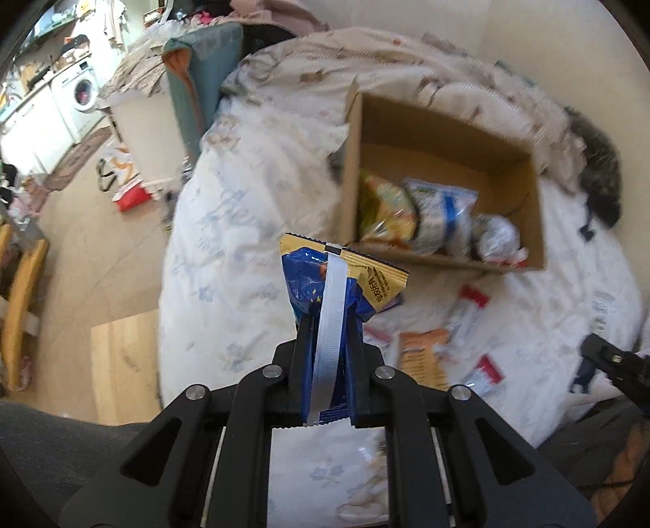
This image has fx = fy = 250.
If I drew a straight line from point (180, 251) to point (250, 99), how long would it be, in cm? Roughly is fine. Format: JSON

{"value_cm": 42}

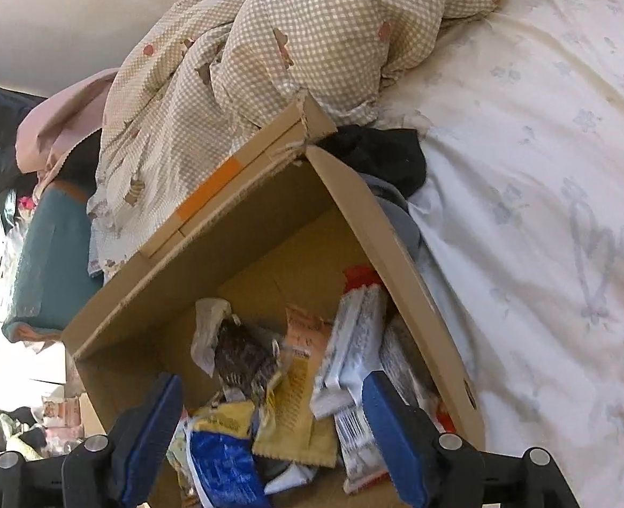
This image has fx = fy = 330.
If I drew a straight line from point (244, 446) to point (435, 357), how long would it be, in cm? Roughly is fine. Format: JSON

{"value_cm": 17}

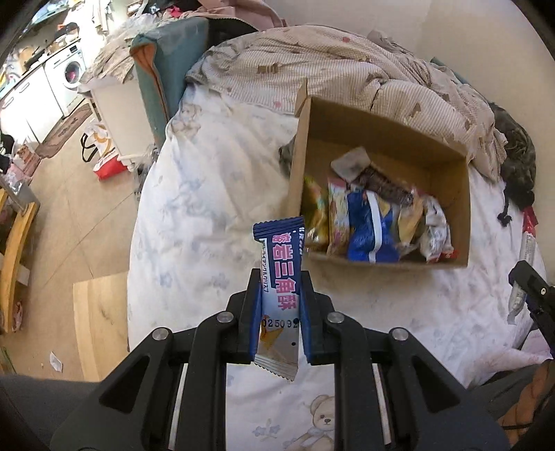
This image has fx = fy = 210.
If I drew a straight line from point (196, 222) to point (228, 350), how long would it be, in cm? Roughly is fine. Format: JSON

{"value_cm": 26}

